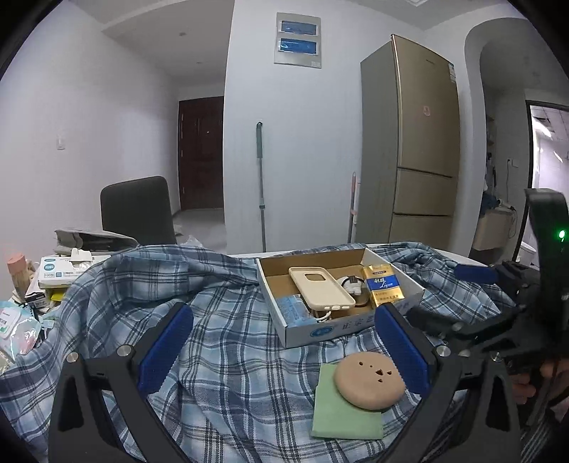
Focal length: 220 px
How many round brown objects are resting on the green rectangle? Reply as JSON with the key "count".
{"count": 1}
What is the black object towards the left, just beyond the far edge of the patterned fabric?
A black chair
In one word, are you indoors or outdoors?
Indoors
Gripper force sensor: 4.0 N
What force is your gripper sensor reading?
My gripper force sensor is reading 4.0 N.
How much distance separates the camera from the point at [228, 342] (centimeters)? Return JSON.
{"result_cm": 24.6}
